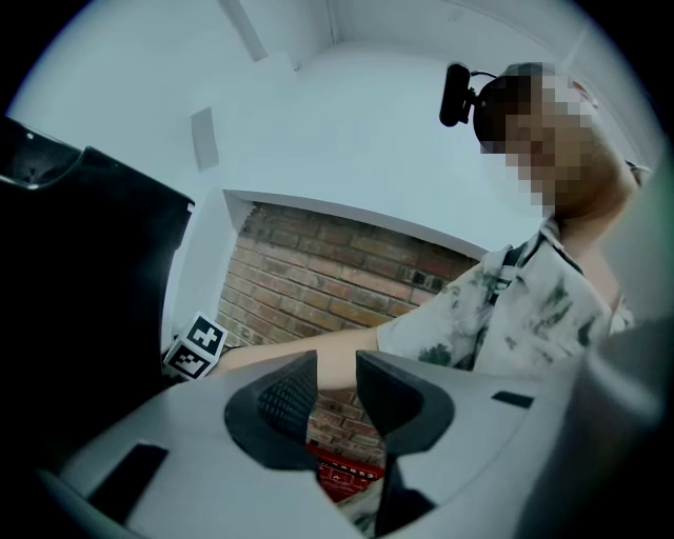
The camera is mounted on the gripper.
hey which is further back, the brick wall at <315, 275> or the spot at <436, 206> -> the brick wall at <315, 275>
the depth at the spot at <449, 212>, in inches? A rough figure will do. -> about 14 inches
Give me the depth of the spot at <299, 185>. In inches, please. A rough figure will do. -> about 17 inches
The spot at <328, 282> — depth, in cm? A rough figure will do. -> about 54 centimetres
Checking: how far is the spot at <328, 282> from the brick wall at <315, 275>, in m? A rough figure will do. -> about 0.05 metres
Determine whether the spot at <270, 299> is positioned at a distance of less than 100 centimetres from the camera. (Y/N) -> Y
